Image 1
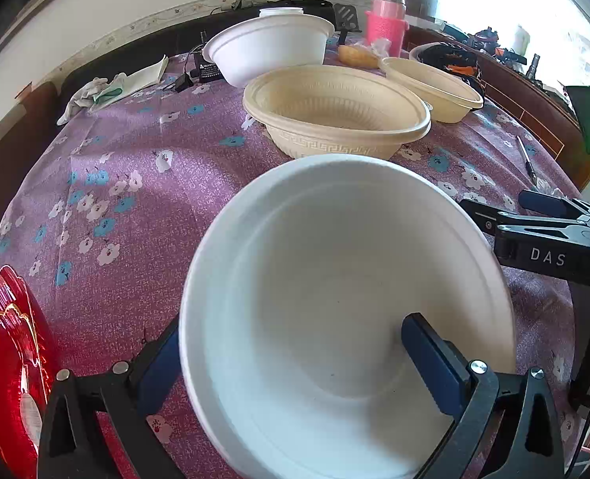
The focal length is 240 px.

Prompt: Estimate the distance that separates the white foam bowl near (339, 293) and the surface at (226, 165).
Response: around 12.8 centimeters

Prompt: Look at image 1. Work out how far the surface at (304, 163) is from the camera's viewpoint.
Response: around 9.1 centimeters

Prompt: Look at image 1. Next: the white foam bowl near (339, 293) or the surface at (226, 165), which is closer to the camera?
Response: the white foam bowl near (339, 293)

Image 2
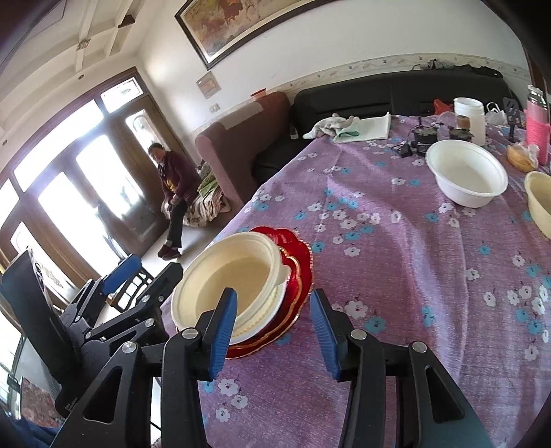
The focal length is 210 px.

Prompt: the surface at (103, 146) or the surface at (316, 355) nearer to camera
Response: the surface at (316, 355)

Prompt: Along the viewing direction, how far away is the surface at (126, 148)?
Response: around 234.3 centimeters

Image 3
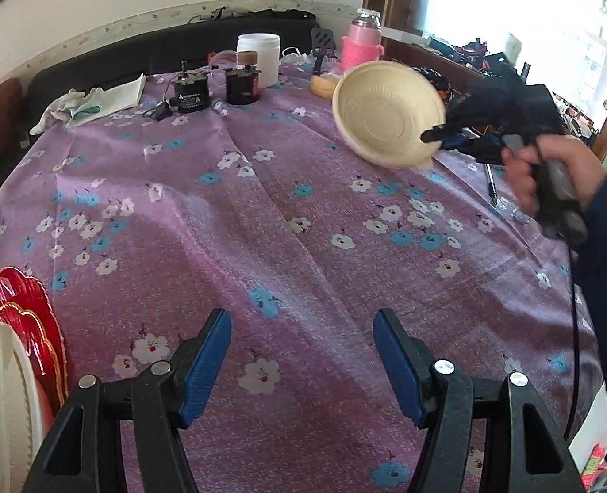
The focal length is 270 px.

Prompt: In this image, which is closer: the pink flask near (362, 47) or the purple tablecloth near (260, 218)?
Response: the purple tablecloth

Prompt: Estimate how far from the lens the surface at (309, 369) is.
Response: around 15.4 centimeters

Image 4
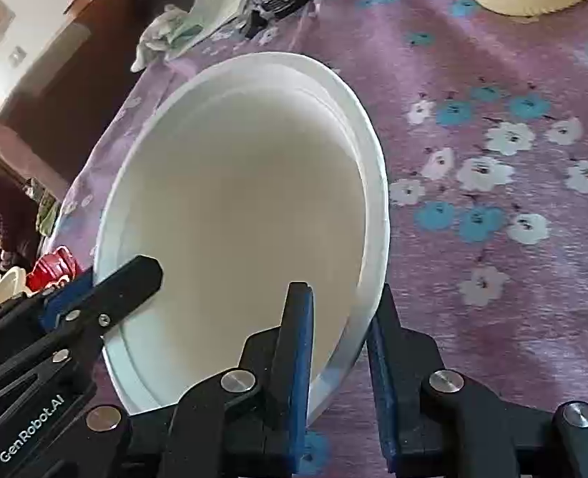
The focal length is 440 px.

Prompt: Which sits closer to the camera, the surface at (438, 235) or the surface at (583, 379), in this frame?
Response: the surface at (583, 379)

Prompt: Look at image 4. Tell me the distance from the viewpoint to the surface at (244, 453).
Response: around 6.8 centimeters

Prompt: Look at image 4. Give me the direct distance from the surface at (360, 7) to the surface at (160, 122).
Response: around 27.5 centimeters

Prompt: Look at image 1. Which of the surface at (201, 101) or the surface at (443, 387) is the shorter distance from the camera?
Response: the surface at (443, 387)

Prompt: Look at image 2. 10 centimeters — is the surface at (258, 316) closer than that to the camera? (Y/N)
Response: N

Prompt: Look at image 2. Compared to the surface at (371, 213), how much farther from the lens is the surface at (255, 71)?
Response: around 131.3 centimeters

